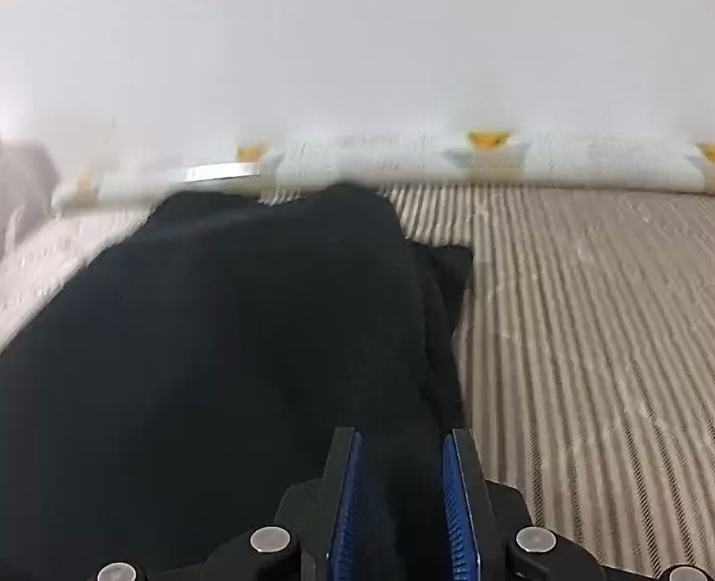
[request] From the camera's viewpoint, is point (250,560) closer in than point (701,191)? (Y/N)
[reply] Y
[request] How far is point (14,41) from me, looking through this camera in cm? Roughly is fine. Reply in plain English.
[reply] The scene depth at point (14,41) is 46 cm.
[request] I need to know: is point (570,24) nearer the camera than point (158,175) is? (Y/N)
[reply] Y
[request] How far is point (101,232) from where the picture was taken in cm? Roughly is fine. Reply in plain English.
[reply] The distance between the camera and point (101,232) comes out to 53 cm.
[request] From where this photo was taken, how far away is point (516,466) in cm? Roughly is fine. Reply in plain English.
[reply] From the lens, point (516,466) is about 21 cm away.
